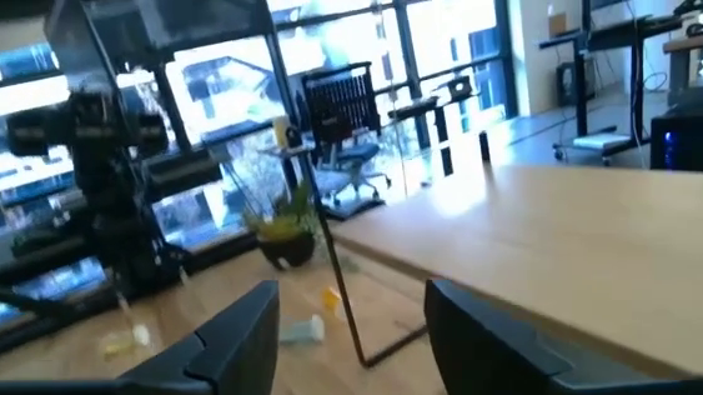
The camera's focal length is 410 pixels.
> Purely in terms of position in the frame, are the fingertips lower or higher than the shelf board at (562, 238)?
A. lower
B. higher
A.
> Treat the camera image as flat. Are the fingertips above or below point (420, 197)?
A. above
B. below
B.
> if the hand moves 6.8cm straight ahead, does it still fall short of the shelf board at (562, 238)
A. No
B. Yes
B.
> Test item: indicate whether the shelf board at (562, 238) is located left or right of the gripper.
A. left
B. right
B.
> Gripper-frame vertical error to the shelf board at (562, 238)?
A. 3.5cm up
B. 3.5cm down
B.
